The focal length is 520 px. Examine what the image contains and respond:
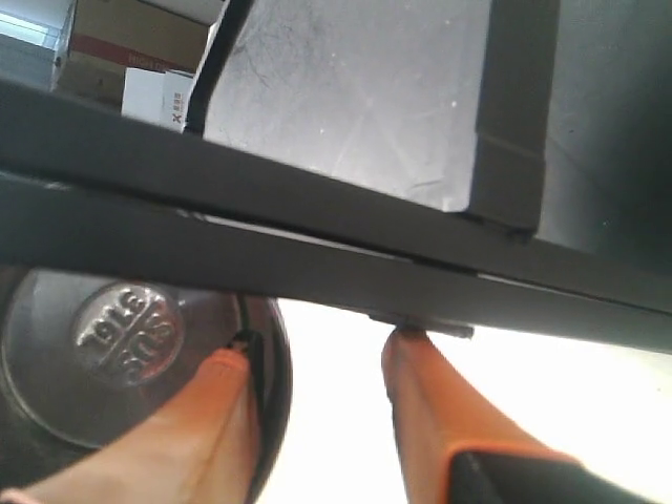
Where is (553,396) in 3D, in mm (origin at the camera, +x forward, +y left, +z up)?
(267, -112, -86)

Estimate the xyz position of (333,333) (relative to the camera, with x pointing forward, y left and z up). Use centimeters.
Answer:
(44.1, 0.1, -8.9)

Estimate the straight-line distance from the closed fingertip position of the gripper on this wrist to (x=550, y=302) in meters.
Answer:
0.05

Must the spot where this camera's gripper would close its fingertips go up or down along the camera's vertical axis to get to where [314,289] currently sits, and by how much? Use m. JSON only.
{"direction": "up", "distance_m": 0.021}

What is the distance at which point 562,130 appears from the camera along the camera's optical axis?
0.937 feet

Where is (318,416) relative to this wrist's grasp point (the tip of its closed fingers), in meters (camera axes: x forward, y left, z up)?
(0.320, 0.013, -0.127)

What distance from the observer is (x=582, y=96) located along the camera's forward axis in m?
0.28

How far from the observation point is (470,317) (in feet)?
0.37

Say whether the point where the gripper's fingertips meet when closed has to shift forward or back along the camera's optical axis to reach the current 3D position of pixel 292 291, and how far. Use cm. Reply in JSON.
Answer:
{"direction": "back", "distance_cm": 3.0}

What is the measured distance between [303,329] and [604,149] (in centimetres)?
30.6

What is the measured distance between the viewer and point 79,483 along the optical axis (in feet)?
0.20

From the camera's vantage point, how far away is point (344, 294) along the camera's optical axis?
9.5cm

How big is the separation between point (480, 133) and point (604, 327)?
0.07m

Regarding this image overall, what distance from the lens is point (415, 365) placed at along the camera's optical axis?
0.10 meters

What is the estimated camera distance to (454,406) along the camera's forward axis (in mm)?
83

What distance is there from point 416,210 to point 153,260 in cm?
4.9

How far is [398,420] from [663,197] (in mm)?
191

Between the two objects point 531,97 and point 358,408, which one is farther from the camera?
point 358,408

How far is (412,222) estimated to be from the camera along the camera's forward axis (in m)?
0.10

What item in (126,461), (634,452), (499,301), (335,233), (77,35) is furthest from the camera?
(77,35)

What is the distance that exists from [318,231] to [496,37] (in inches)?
2.44

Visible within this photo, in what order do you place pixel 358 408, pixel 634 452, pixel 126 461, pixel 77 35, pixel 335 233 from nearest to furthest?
pixel 126 461 → pixel 335 233 → pixel 634 452 → pixel 358 408 → pixel 77 35

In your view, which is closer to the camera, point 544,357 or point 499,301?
point 499,301

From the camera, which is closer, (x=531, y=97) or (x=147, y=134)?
(x=147, y=134)

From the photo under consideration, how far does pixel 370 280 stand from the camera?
9.8 centimetres

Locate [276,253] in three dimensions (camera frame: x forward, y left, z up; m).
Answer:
(0.088, 0.010, -0.004)

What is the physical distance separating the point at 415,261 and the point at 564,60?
243mm
